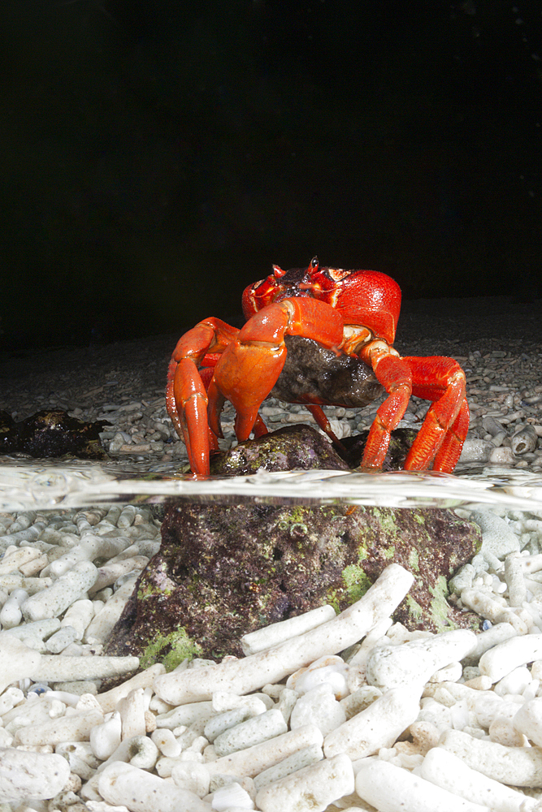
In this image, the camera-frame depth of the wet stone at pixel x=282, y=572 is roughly 30 cm.
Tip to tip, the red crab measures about 19 cm.
